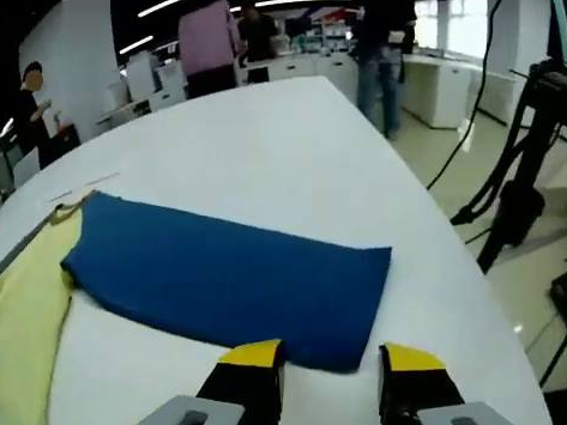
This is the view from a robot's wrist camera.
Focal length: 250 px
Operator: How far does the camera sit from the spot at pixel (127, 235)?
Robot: 24.9 centimetres.
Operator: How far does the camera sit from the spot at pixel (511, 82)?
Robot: 196.1 centimetres.
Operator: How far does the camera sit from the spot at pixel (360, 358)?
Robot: 11.5 centimetres.
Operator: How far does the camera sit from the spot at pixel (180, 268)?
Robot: 19.5 centimetres.
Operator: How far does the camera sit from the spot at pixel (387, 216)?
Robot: 20.7 centimetres.
